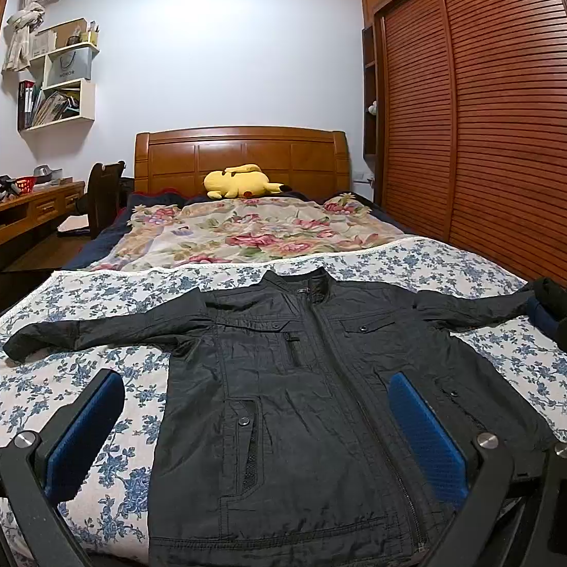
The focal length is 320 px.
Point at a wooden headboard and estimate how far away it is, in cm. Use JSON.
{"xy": [310, 161], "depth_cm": 193.9}
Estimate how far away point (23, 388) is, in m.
0.389
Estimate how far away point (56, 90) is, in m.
1.464
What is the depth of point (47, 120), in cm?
153.9
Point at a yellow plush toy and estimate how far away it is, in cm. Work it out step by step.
Pixel: (236, 181)
Endpoints: (204, 187), (267, 178)
Span in the image = √((267 − 204)² + (187 − 178)²) = 64 px
Actual span ≈ 37.2 cm
Depth = focal length × actual span / span in the image = 320 × 37.2 / 64 = 186.0 cm
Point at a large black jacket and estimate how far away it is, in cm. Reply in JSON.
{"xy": [287, 480], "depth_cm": 26.9}
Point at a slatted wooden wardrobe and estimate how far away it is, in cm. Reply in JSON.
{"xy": [489, 163], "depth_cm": 88.1}
